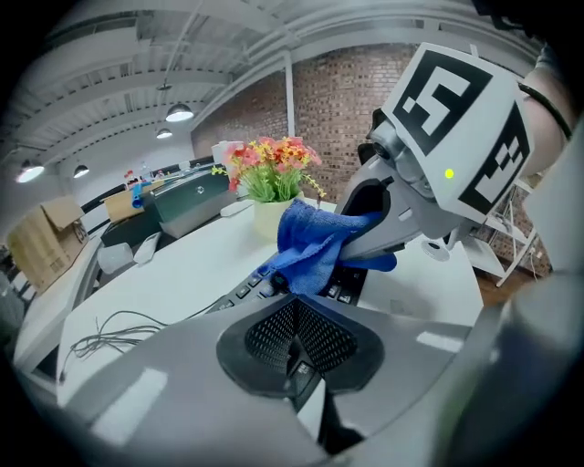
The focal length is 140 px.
Say the depth of pixel (414,232). Answer in a sentence. That's 0.075 metres.
Which is the closer of the two, pixel (235,280) or pixel (253,255)? Tell me briefly. Pixel (235,280).
For this image, determine the depth of pixel (201,198). Answer in a sentence. The camera is 0.330 metres from pixel (201,198).
At what distance from the camera does the cloth at (314,240) appear? Tell me briefly. 0.136 metres from the camera.
